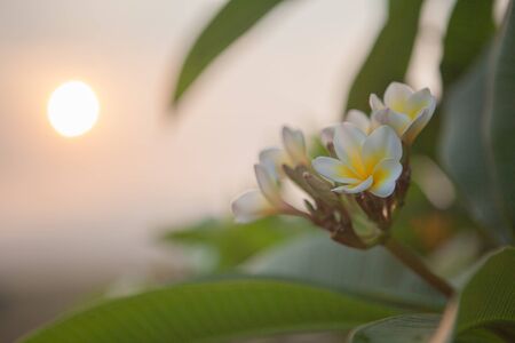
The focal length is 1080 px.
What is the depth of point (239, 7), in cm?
94.2
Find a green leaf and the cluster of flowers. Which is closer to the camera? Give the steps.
Green leaf: pixel (348, 271), depth ≈ 93.6 cm
Cluster of flowers: pixel (346, 169), depth ≈ 66.3 cm
Depths: 66.3 < 93.6
Closer: cluster of flowers
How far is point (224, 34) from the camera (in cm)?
97.2
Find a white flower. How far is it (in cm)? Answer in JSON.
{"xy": [363, 160], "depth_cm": 65.8}
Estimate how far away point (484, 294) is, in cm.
63.0
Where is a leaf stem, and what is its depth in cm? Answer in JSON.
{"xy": [418, 266], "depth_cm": 71.5}
